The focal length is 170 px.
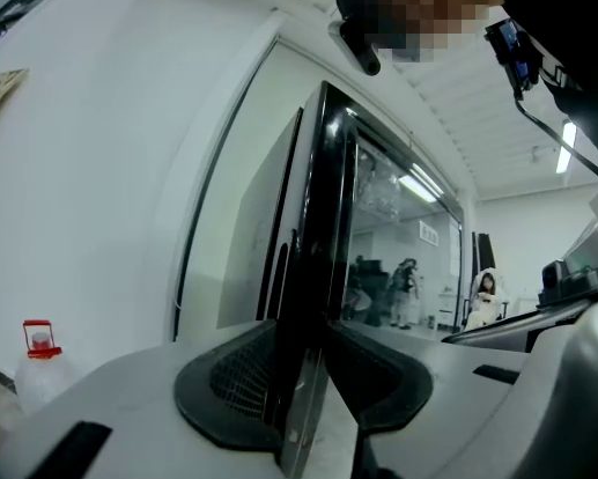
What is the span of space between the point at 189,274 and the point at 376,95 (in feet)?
7.09

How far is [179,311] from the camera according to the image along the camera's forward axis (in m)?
0.61

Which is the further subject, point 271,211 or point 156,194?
point 156,194

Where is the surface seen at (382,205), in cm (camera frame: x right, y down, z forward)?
(7.0, -2.9, 13.8)

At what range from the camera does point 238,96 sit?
778mm

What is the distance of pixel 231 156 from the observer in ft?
2.53

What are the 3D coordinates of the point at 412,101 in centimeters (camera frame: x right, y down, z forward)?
(129.3, -156.3, 146.2)

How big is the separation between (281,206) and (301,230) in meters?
0.03

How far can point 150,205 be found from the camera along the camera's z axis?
1.579 feet

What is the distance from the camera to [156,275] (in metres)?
0.47

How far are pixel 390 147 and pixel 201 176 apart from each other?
723mm

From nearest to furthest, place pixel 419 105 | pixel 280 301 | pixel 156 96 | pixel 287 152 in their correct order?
pixel 280 301
pixel 287 152
pixel 156 96
pixel 419 105

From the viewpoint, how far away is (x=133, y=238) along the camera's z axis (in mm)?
450

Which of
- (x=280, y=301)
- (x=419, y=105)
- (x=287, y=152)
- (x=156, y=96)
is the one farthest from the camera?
(x=419, y=105)

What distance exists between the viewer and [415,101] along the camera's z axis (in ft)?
4.82

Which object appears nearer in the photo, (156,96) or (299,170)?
(299,170)

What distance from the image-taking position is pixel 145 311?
44.2 cm

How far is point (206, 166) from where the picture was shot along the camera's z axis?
67.7 centimetres

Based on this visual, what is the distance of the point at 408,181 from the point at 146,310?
2.429 ft

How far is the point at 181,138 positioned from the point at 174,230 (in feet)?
1.16

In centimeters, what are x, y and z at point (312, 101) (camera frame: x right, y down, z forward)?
(1.2, -11.6, 12.3)

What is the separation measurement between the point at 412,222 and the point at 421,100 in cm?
246.8

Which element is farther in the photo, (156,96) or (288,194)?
(156,96)
